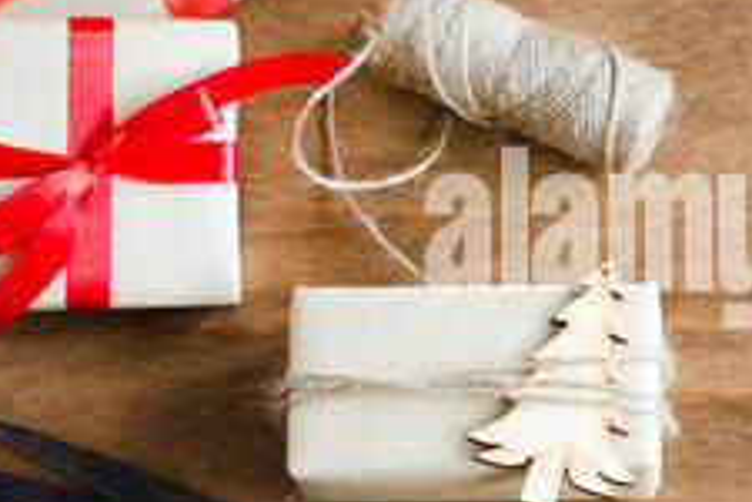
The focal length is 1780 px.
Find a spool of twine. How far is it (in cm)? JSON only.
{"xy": [492, 85], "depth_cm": 60.1}
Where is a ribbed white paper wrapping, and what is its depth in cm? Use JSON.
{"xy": [439, 416], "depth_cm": 57.1}
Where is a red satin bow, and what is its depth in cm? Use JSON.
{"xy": [78, 175], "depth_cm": 58.4}
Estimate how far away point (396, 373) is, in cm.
57.1
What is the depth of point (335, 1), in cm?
63.3
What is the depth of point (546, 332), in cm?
57.4
